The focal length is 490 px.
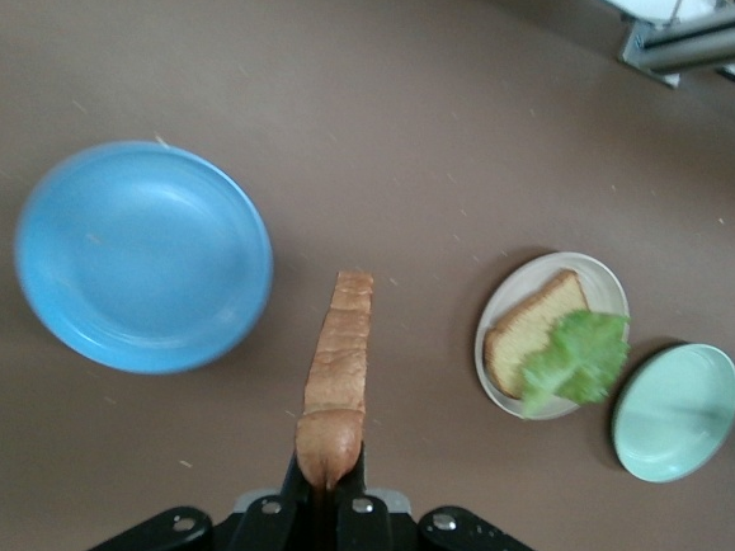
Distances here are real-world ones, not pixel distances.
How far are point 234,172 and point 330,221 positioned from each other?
101 mm

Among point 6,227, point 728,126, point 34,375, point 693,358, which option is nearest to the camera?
point 6,227

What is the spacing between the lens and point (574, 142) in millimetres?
539

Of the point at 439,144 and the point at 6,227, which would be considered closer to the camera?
the point at 6,227

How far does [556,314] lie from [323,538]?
1.583 ft

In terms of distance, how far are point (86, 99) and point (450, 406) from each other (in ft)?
1.557

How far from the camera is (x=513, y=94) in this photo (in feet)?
1.657

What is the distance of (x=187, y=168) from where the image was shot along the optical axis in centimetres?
41.4

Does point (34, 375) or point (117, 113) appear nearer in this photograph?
point (117, 113)

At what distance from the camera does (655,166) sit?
0.579 m

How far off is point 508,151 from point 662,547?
669mm

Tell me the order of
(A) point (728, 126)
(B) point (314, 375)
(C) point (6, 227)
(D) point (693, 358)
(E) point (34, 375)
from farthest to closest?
(D) point (693, 358)
(A) point (728, 126)
(E) point (34, 375)
(C) point (6, 227)
(B) point (314, 375)

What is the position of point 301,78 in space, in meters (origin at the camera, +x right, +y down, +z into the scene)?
(-0.059, -0.177, 0.441)

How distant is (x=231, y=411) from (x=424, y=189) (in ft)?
0.979

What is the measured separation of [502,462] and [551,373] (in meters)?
0.158

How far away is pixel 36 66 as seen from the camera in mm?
380

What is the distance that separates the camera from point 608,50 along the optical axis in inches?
20.67

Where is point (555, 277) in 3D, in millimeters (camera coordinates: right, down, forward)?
(213, 2, 560)

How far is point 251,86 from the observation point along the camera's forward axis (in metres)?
0.430

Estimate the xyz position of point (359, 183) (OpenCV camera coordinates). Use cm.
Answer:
(-0.8, -8.9, 48.0)

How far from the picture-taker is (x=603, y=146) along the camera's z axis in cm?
55.1

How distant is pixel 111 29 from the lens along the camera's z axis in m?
0.389

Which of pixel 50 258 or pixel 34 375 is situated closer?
pixel 50 258
